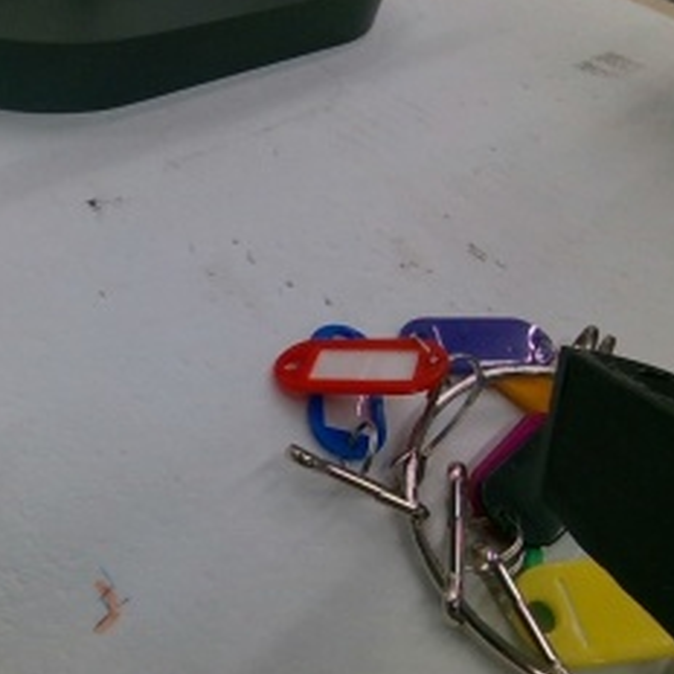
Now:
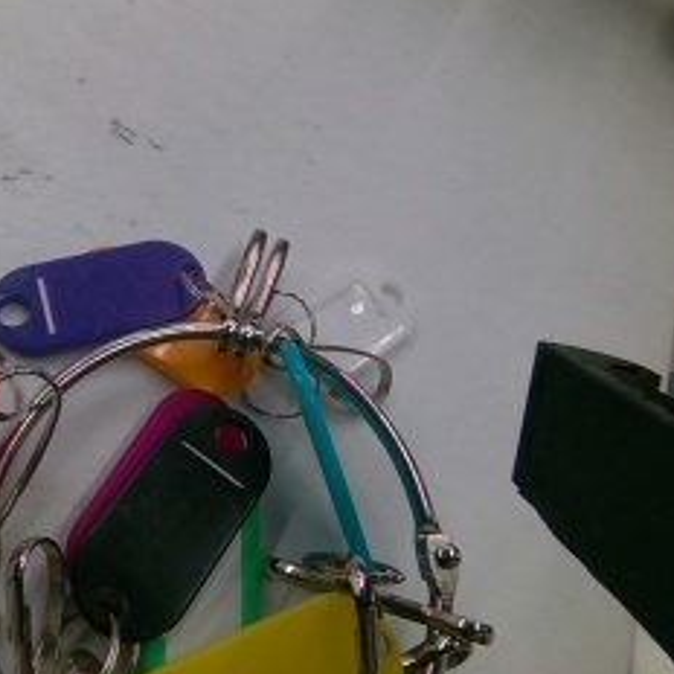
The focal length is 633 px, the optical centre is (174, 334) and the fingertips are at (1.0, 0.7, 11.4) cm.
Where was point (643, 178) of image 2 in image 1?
out of view
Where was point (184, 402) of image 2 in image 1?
[538, 420]
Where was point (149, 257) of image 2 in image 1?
[510, 326]
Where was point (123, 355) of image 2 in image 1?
[489, 383]
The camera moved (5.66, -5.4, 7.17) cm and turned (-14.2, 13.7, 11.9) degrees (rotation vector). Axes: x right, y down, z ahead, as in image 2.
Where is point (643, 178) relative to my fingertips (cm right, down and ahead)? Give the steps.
Match in image 1: out of view, so can't triangulate
Depth by eye ≈ 21.6 cm
Right of the camera ≈ 16.2 cm
Down from the camera ≈ -5.4 cm
Offset = (right, down, depth) - fingertips = (16.2, -5.4, 21.6) - (1.0, 0.7, 11.4) = (15.2, -6.1, 10.2) cm
Between the fingers? no
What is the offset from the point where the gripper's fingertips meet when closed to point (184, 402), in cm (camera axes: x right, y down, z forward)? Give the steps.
Match in image 1: (538, 420)
Lens distortion: small
With the camera's turn undone = (538, 420) rotated by (14.2, -13.7, -11.9) degrees = (354, 207)
Shift in y = 207 - 402 = -195 px
Pixels from centre = 207 - 334 = -127 px
Depth = (focal length * move down - pixels from centre * move ahead) / shift = (633 * (-5.4) - (-127) * 7.17) / (-195) = (-3418.2 - (-910.59)) / (-195) = -2507.61 / (-195) = 12.9 cm
Right of the camera = (x - centre x) * depth / focal length = (184 - 174) * 12.9 / 633 = 0.2 cm
Down from the camera = (y - centre y) * depth / focal length = (402 - 334) * 12.9 / 633 = 1.4 cm
Offset = (right, down, depth) - fingertips = (0.2, 1.4, 12.9) - (1.0, 0.7, 11.4) = (-0.8, 0.7, 1.5) cm
Between the fingers? maybe
